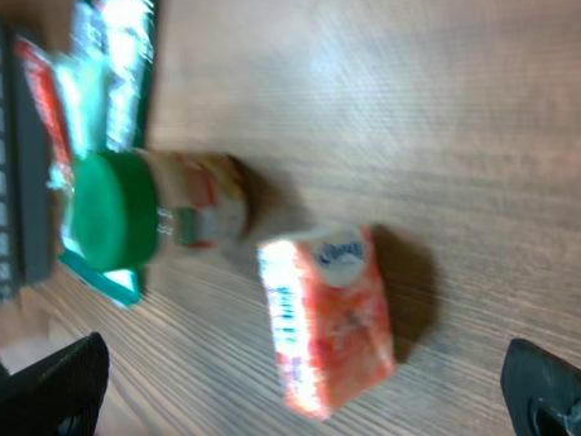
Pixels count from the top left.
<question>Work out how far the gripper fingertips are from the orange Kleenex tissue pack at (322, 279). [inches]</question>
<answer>2.8</answer>
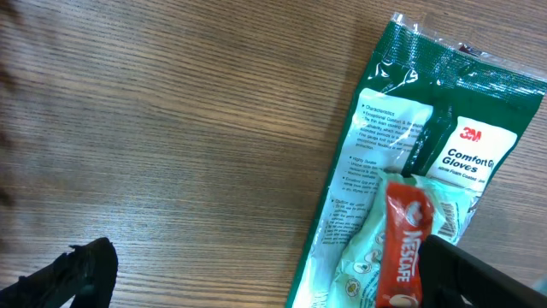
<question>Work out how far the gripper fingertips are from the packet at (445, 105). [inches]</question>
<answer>6.4</answer>
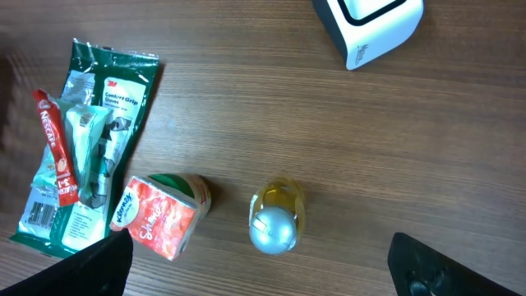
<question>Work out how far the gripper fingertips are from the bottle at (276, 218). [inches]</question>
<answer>3.1</answer>
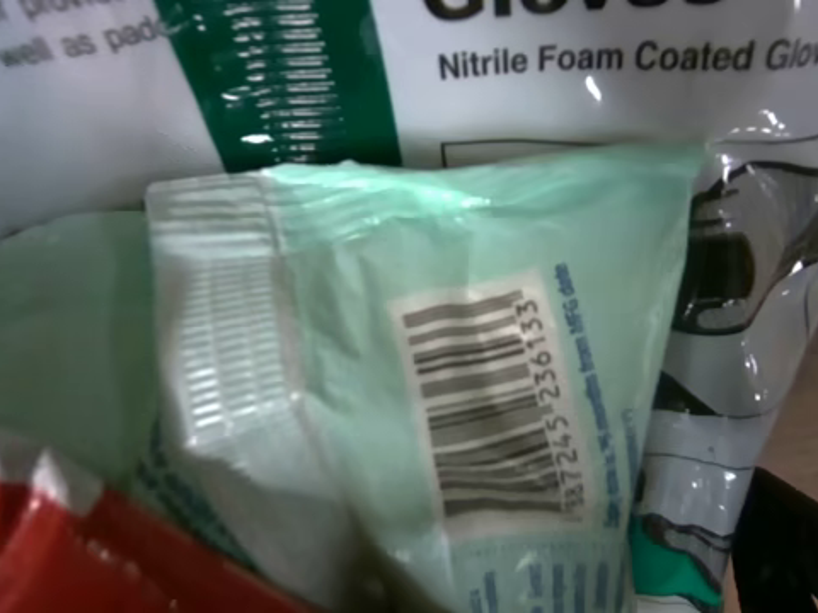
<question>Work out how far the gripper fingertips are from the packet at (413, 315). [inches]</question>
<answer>2.1</answer>
